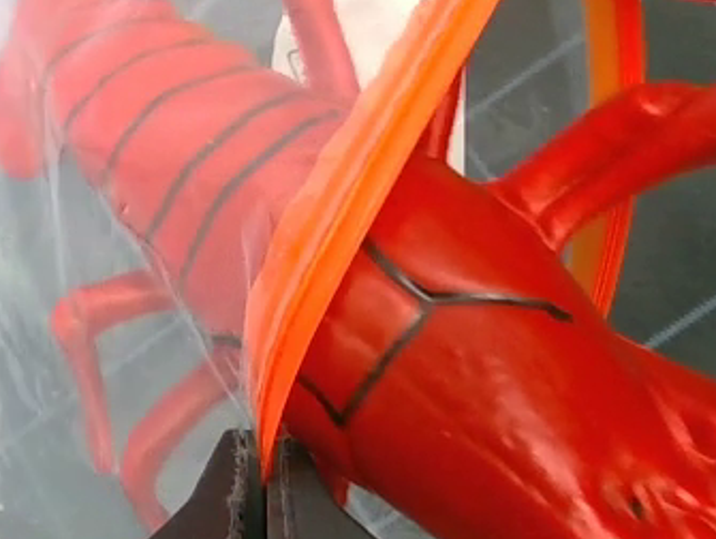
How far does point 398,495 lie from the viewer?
131mm

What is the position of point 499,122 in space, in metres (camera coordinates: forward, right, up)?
(0.327, 0.052, 0.054)

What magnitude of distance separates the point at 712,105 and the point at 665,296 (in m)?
0.18

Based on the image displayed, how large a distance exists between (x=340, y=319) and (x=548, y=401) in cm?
3.3

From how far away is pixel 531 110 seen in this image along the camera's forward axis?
327 mm

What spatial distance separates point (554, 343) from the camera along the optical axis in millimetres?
127

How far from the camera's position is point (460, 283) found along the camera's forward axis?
12.9cm

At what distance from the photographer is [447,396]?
0.407 ft

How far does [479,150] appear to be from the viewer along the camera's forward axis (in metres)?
0.33

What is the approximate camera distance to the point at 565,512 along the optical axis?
0.383 ft

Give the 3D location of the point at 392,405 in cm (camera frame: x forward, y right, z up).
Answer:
(12.7, 0.5, -2.1)

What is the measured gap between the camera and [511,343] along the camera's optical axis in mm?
125

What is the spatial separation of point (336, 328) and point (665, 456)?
0.167 ft

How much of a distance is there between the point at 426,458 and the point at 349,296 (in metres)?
0.03

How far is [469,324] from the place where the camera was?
0.414 feet

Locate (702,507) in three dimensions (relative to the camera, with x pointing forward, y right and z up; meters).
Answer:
(0.118, 0.048, -0.033)
